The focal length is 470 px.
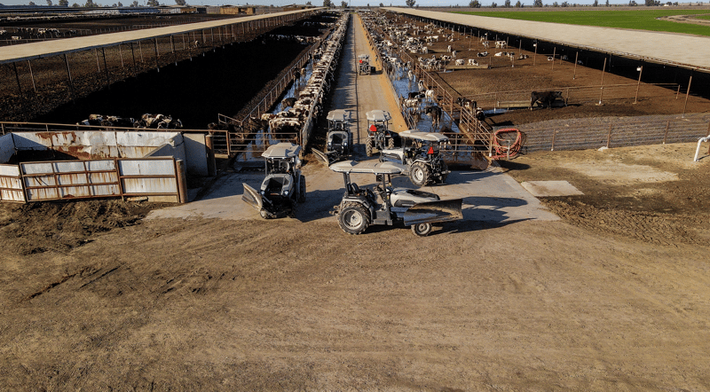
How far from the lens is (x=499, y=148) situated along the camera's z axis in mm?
21906

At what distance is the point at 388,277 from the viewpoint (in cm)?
1138

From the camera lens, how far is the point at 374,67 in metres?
52.0

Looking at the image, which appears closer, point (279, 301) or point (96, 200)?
point (279, 301)

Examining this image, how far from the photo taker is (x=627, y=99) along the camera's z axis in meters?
33.0

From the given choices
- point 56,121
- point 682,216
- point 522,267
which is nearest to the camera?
point 522,267

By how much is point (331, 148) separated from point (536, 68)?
3494cm

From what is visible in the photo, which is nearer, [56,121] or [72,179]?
[72,179]

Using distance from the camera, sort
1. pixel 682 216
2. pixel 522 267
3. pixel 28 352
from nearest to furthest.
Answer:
pixel 28 352 → pixel 522 267 → pixel 682 216

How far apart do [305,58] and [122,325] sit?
5936cm

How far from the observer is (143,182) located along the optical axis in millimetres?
16297

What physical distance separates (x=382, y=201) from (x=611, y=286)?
6.26 metres

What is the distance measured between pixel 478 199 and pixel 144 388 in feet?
40.1

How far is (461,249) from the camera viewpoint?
1289 cm

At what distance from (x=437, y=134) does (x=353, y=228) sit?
22.1 feet

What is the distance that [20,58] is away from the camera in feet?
85.4

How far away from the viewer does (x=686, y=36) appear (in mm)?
35438

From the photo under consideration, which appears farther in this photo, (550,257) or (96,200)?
(96,200)

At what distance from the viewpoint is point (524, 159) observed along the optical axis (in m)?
21.5

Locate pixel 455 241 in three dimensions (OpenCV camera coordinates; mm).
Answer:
(2843, 1290, 13383)

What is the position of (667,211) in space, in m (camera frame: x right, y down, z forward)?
(10.11, 0.50, 15.33)

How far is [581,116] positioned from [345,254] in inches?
883

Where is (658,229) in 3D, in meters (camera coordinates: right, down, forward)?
(8.99, 0.98, 14.02)
